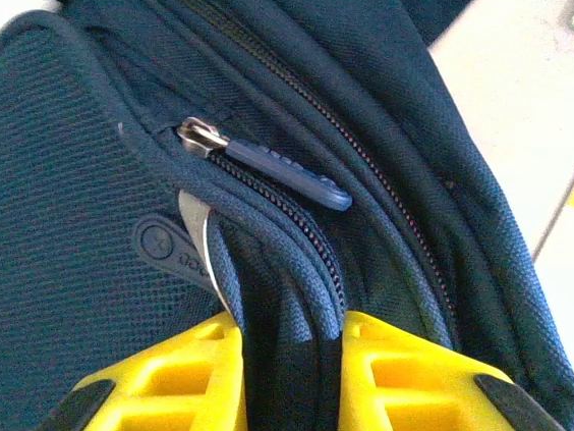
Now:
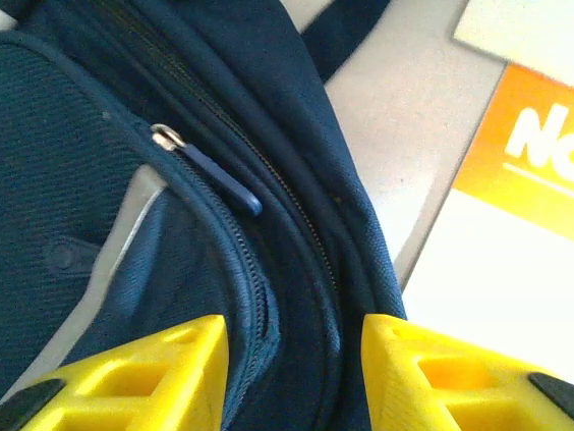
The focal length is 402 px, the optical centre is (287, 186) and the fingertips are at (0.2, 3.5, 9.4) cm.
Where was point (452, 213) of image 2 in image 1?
[569, 227]
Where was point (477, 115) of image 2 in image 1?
out of view
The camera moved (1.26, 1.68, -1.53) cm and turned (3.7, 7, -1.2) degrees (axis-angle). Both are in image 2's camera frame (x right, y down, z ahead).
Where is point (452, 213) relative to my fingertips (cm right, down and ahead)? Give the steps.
Same point in image 1: (569, 227)
Lens distortion: small
Corrected for the turn = (569, 227) rotated by (-3.7, -7, 1.2) degrees = (502, 255)
Disparity in x = 502 − 452 = 50 px
Pixels from centre = 502 − 287 = 215 px
Depth = (focal length × move right − pixels from centre × move ahead) / disparity = (402 × 1.26 − 215 × (-1.53)) / 50 = (506.52 − (-328.95)) / 50 = 835.47 / 50 = 16.7 cm
Right of the camera = (x − centre x) × depth / focal length = (452 − 287) × 16.7 / 402 = 6.9 cm
Down from the camera = (y − centre y) × depth / focal length = (213 − 186) × 16.7 / 402 = 1.1 cm
From the fingertips = (right, down, depth) − fingertips = (6.9, 1.1, 16.7) − (0.2, 3.5, 9.4) = (6.7, -2.4, 7.3) cm
Between the fingers? no
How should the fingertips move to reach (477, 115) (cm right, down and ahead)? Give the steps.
Same point in image 1: out of view, so can't triangulate
Depth ≈ 16.6 cm
Right of the camera = (x − centre x) × depth / focal length = (477 − 287) × 16.6 / 402 = 7.8 cm
Down from the camera = (y − centre y) × depth / focal length = (115 − 186) × 16.6 / 402 = -2.9 cm
From the fingertips = (right, down, depth) − fingertips = (7.8, -2.9, 16.6) − (0.2, 3.5, 9.4) = (7.6, -6.4, 7.2) cm
Between the fingers? no
